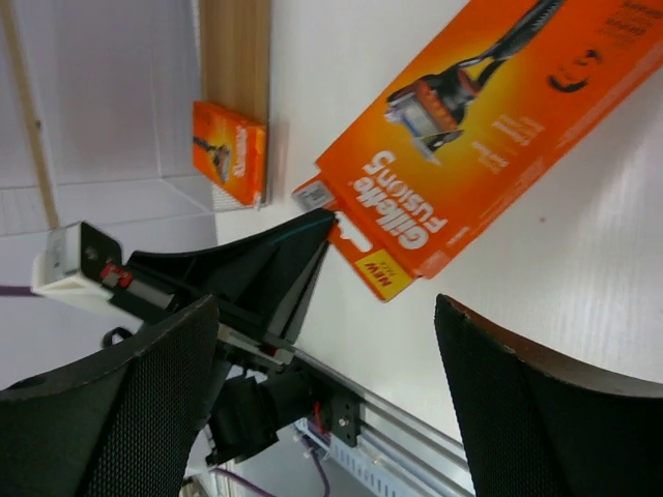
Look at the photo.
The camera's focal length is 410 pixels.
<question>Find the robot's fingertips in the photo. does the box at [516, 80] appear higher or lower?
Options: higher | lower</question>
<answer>higher</answer>
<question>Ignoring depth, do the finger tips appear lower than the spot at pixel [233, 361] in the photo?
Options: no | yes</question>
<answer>no</answer>
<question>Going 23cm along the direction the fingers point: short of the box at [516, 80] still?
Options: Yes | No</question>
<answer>No</answer>
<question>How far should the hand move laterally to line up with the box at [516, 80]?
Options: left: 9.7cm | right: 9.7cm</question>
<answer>right: 9.7cm</answer>
